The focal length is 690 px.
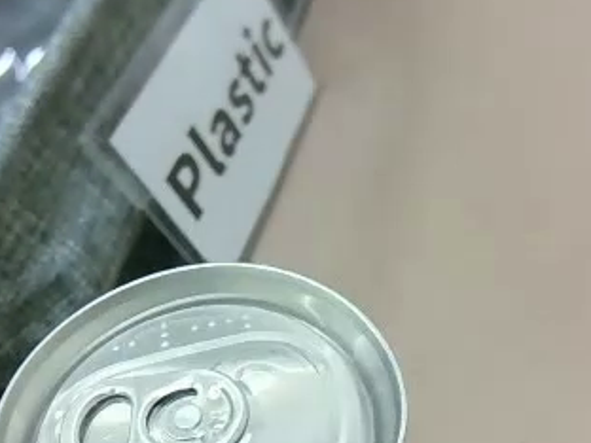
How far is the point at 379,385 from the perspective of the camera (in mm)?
94

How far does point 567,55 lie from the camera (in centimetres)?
31.3

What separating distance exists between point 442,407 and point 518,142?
0.407 ft

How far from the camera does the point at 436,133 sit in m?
0.289

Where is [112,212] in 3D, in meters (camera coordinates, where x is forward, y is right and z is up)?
(0.197, -0.054, 0.003)

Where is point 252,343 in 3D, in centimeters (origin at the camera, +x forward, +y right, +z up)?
(9.9, -0.6, -1.8)

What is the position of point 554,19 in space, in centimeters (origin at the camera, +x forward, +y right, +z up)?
(33.2, 13.6, 10.5)

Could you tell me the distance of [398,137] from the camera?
29.0cm

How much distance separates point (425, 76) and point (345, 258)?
4.31 inches

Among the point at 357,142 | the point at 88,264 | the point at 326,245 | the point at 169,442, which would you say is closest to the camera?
the point at 169,442

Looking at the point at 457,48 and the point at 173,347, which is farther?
the point at 457,48

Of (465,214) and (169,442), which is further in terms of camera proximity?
(465,214)

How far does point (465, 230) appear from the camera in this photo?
25.4 centimetres

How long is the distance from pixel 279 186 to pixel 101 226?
100 mm

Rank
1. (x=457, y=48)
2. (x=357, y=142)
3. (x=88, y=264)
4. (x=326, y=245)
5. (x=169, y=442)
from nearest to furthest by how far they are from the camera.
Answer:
(x=169, y=442)
(x=88, y=264)
(x=326, y=245)
(x=357, y=142)
(x=457, y=48)

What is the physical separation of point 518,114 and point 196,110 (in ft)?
0.476

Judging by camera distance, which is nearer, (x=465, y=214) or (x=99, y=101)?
(x=99, y=101)

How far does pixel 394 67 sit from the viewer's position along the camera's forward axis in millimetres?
320

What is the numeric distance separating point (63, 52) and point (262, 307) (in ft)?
0.369

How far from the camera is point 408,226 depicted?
0.258 metres

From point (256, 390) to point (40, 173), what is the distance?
10.5 cm

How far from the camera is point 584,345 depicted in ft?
0.714

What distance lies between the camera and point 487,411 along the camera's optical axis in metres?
0.208
